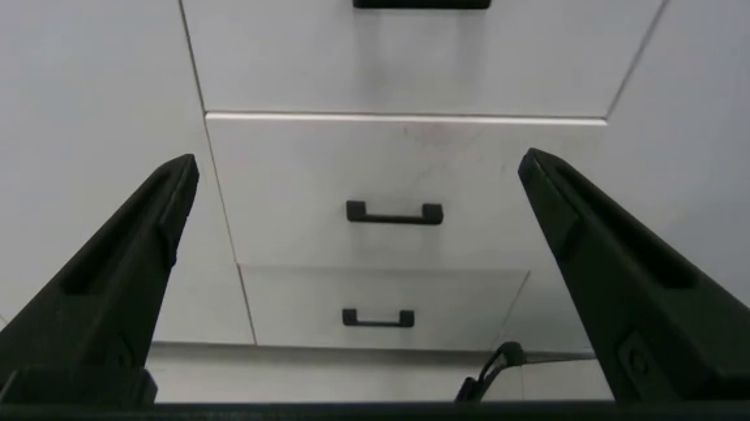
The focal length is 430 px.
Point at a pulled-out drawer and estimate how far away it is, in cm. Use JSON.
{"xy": [320, 308], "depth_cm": 58.7}
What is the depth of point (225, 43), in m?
0.35
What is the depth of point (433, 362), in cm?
72.1
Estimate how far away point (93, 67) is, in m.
0.37
